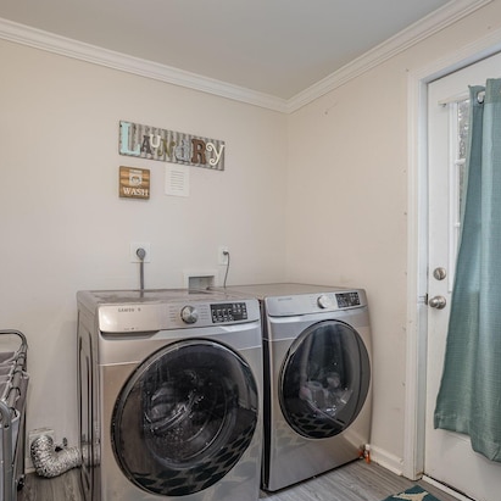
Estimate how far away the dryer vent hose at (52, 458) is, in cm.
177.5
